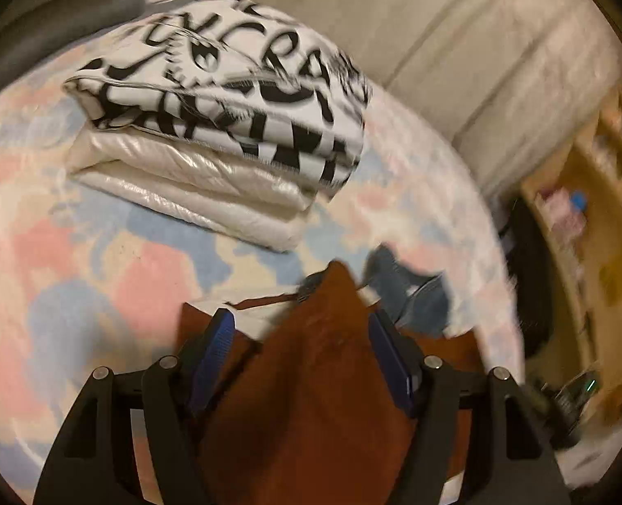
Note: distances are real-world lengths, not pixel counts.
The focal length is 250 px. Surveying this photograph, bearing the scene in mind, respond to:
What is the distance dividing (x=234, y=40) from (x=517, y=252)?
1495mm

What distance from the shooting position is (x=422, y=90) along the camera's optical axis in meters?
1.02

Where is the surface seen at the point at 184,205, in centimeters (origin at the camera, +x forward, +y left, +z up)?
(21.4, 11.8, 4.4)

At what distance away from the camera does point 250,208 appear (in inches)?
9.19

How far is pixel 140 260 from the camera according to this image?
190mm

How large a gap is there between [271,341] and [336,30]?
128.1cm

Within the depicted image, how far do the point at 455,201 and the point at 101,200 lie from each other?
2.896 ft

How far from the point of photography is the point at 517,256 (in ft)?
3.40

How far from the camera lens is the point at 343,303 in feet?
0.88

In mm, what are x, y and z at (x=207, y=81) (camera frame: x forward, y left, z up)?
(147, 77, 129)

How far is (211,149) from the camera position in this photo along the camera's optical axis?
180 millimetres

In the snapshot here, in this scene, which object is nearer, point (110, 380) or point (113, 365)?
point (110, 380)

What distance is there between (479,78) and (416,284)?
4.254 feet

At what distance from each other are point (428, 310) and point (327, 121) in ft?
1.01

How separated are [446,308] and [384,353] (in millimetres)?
357

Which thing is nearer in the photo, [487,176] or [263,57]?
[263,57]

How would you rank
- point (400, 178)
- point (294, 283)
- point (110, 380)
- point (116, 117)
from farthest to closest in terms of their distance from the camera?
point (400, 178), point (294, 283), point (116, 117), point (110, 380)

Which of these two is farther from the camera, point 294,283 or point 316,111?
point 294,283

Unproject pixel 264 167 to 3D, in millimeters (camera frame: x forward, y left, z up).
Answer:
(194, 37, 68)

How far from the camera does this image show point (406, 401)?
0.06m

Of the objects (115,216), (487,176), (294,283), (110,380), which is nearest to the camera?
(110,380)

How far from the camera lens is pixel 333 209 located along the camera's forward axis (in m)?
0.36

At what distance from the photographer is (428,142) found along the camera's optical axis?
0.89 metres
